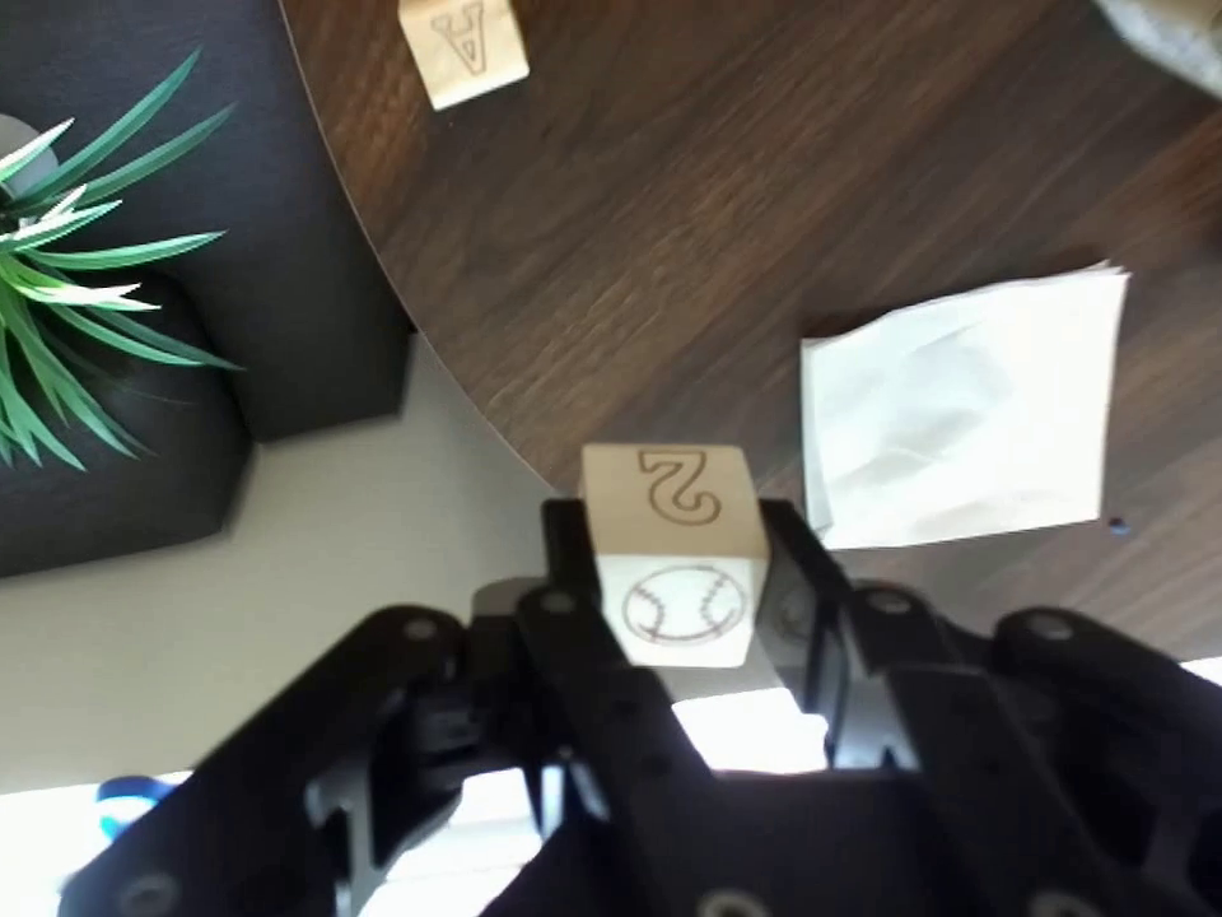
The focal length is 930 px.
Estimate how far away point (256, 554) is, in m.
1.126
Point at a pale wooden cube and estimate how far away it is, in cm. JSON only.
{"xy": [682, 613], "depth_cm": 15.5}
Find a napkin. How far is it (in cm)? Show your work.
Pixel: (961, 406)
Edge pixels: (802, 435), (1111, 390)
Apparent span = sqrt((1111 - 802)^2 + (435 - 390)^2) = 312 px
Physical span ≈ 12.7 cm
Depth = focal length * physical span / apparent span = 930 * 12.7 / 312 = 37.9 cm
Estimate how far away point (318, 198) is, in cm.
99.7
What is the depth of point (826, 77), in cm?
30.6
